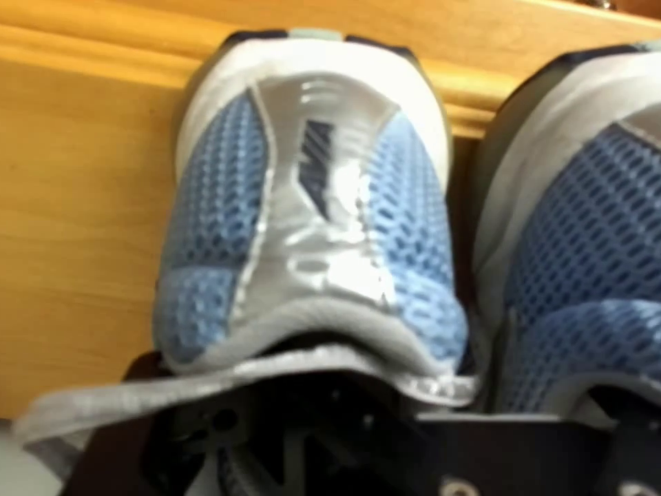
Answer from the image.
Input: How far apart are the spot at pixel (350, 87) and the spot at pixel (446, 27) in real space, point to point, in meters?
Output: approximately 0.106 meters
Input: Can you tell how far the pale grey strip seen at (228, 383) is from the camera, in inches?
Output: approximately 3.2 inches
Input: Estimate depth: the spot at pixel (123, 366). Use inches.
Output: approximately 9.5 inches
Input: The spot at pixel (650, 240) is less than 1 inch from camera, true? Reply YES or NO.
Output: NO
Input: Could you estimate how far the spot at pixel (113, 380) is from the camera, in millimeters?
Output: approximately 249 millimeters
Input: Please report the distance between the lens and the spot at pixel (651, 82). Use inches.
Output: approximately 4.5 inches
